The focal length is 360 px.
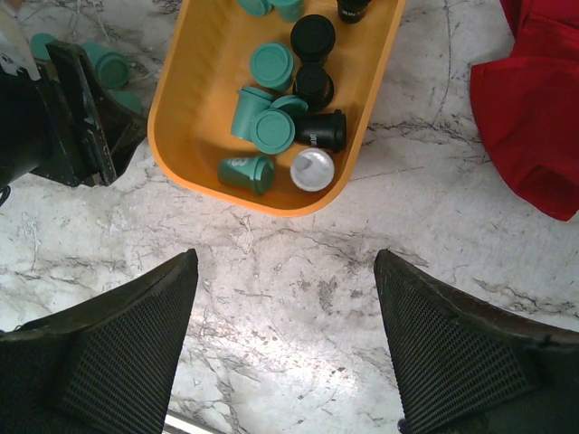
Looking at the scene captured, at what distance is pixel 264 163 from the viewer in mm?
298

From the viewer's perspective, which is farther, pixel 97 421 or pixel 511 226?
pixel 511 226

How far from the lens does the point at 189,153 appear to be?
0.322 meters

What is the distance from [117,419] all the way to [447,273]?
0.950 feet

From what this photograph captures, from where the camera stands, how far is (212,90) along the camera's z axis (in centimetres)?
33.2

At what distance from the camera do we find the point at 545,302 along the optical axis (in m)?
0.299

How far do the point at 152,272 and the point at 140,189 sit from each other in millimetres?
260

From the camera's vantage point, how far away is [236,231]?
13.18 inches

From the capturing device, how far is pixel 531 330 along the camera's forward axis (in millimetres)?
69

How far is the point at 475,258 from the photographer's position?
0.307 metres

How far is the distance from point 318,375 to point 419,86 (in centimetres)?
27.6

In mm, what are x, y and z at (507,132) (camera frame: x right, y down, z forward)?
(171, -69, 280)

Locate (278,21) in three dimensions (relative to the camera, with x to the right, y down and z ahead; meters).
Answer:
(-0.012, -0.183, 0.326)

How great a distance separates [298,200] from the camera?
30.5cm

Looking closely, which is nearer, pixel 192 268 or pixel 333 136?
pixel 192 268

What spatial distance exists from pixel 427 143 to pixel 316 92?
0.361 ft

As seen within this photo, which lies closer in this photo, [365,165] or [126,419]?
[126,419]
